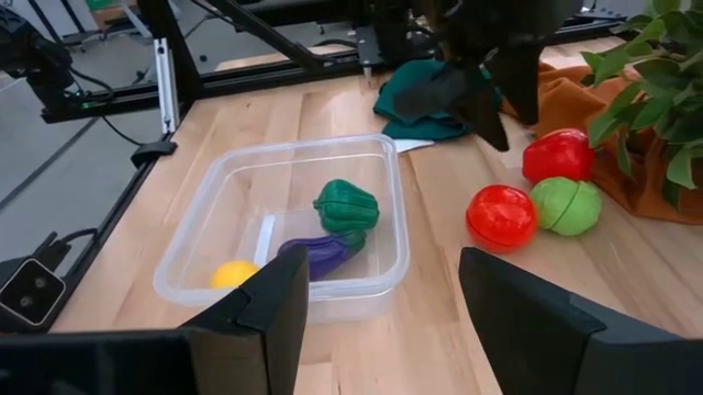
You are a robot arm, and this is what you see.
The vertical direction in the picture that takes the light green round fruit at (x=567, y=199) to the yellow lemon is down.
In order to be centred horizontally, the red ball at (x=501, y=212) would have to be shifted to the left.
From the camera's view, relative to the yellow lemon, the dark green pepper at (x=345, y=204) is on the right.
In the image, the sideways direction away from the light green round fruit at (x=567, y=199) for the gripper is left.
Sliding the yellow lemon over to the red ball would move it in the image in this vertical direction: up.
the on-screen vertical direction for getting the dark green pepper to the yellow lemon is down
